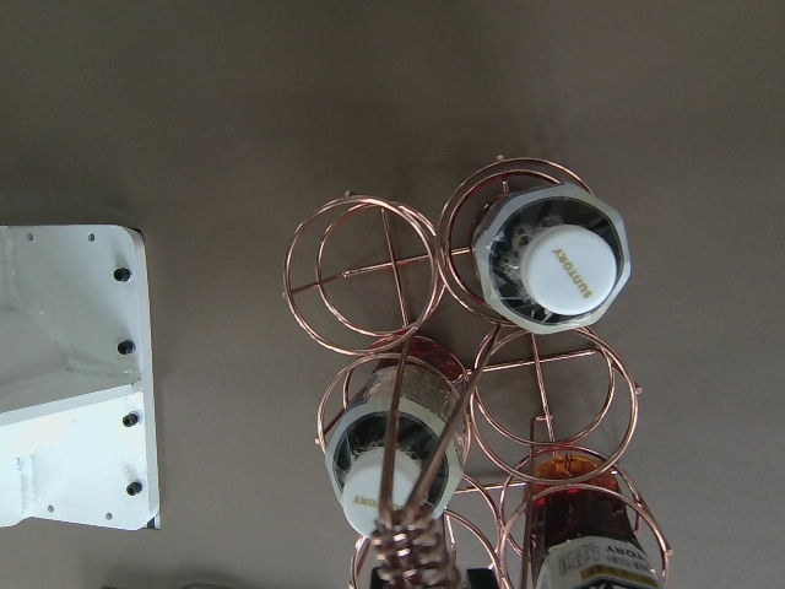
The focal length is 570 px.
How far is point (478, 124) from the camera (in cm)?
40.2
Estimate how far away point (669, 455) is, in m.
0.401
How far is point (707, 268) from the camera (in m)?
0.382
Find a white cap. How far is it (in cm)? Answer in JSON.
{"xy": [568, 263], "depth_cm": 20.8}
